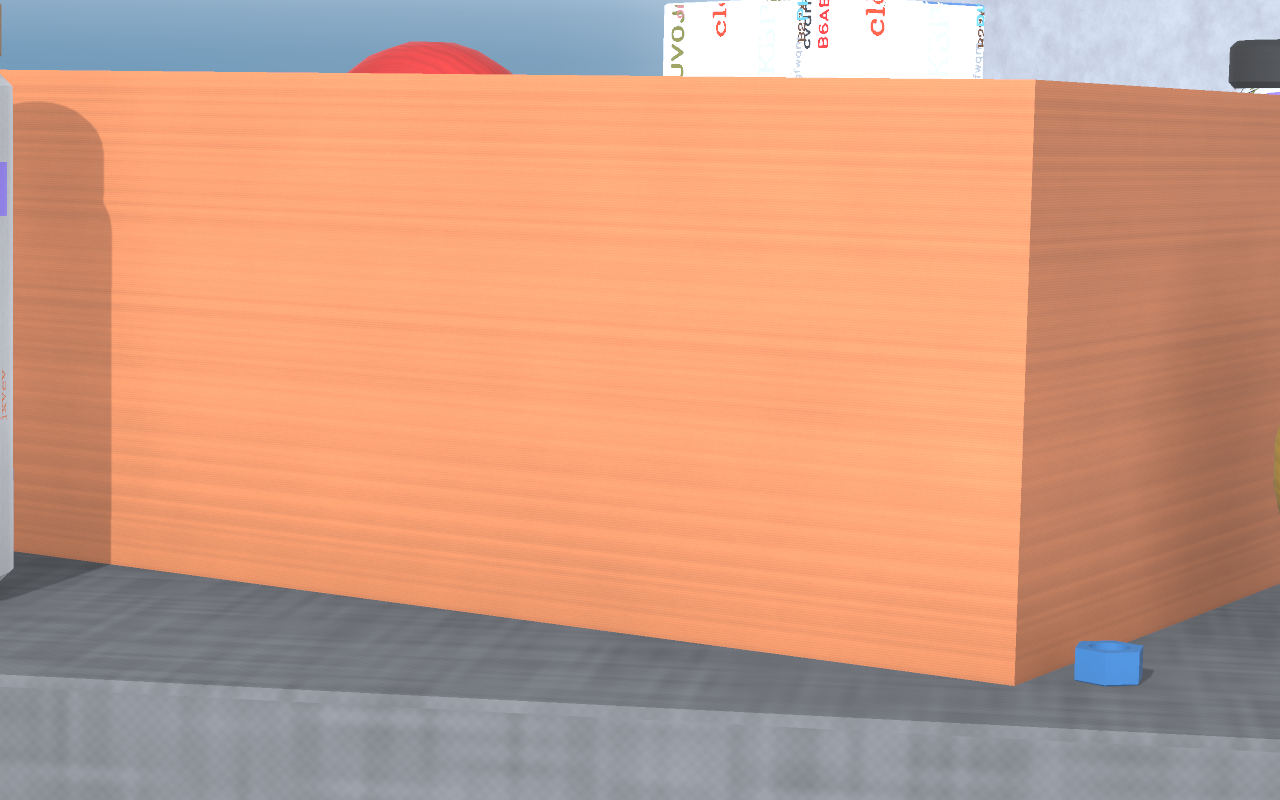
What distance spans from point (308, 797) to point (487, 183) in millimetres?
149

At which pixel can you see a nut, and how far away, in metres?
[1108,663], 0.552 metres

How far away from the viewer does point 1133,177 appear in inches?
23.06

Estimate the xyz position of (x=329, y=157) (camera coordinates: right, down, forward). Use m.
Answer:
(-0.071, -0.055, 0.633)

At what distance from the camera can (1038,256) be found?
54.7 centimetres

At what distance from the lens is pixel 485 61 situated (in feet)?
2.655

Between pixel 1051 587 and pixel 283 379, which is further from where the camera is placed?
pixel 283 379

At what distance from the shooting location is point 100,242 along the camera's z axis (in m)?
0.672

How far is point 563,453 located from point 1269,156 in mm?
188

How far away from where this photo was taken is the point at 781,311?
57.3 cm

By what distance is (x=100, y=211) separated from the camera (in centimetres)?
67.1

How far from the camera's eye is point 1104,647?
1.846 feet

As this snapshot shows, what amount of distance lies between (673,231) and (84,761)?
0.163 metres

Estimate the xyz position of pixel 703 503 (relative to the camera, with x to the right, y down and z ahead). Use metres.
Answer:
(0.013, 0.022, 0.586)

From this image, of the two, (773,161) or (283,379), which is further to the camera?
(283,379)

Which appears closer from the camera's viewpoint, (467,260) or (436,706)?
(436,706)

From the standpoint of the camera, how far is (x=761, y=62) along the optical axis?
0.935 meters

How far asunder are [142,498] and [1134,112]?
25.5cm
